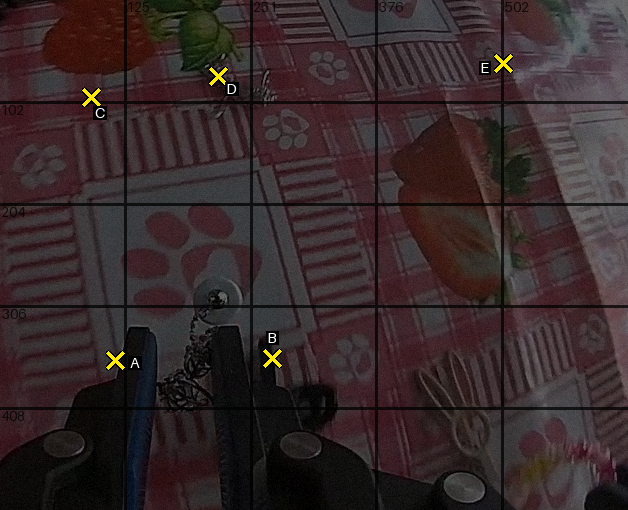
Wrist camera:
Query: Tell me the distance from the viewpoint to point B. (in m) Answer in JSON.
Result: {"result_m": 0.181}
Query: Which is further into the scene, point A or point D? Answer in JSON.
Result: {"result": "point D"}
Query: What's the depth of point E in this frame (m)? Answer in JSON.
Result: {"result_m": 0.263}
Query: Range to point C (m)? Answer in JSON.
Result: {"result_m": 0.185}
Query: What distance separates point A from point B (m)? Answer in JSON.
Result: {"result_m": 0.053}
